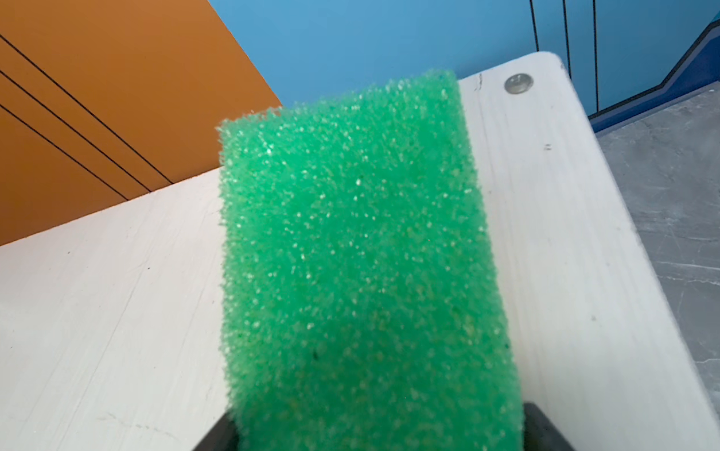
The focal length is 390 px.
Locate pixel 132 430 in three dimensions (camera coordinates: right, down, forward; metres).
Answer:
(-0.091, 0.077, 0.168)

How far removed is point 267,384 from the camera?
9.1cm

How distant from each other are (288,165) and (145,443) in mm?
125

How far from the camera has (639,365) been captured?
0.095 metres

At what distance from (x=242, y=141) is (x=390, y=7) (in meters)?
0.379

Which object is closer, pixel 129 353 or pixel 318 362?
pixel 318 362

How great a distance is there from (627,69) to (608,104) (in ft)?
0.172

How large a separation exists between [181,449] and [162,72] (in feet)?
1.387

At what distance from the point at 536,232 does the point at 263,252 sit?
88mm

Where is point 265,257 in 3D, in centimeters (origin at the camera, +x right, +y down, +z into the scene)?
(-2.4, 0.7, 10.1)

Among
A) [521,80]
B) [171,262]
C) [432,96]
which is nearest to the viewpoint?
[432,96]

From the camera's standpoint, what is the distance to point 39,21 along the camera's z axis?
41.0 cm

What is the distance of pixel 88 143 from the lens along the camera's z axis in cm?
51.6

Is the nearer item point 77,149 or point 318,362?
point 318,362

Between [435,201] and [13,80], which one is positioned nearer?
[435,201]

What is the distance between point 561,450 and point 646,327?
0.046 metres

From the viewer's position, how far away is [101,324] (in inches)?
8.70

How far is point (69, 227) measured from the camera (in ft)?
1.038

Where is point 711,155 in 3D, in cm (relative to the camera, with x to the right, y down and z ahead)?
(44.1, -8.2, 44.9)

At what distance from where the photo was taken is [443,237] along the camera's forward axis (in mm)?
96

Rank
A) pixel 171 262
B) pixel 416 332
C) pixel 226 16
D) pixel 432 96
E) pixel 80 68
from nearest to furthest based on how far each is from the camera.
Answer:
pixel 416 332 → pixel 432 96 → pixel 171 262 → pixel 226 16 → pixel 80 68

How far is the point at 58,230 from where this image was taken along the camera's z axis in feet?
1.056

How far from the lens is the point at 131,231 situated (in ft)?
0.872
